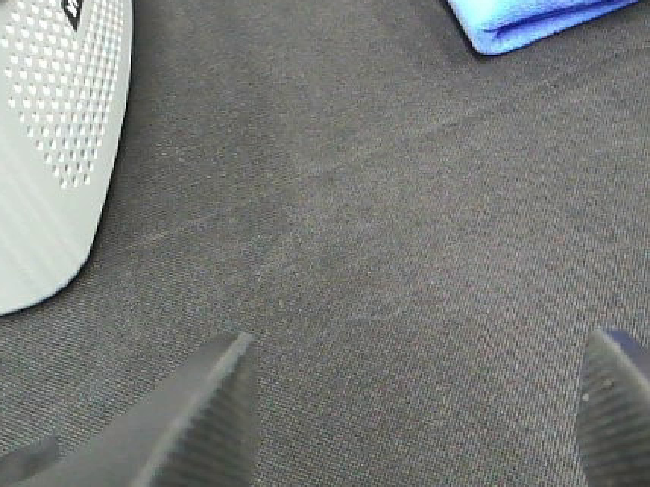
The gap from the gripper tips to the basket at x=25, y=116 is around 32.9 centimeters.
